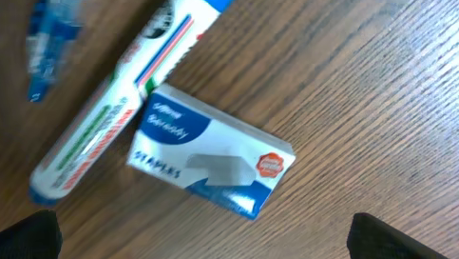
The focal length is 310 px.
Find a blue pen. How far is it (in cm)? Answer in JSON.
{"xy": [54, 27], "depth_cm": 10.1}
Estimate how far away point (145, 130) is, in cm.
10.4
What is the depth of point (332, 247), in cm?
13.1
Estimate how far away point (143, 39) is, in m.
0.096
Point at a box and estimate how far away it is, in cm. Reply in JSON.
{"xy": [199, 149], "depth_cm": 10.4}
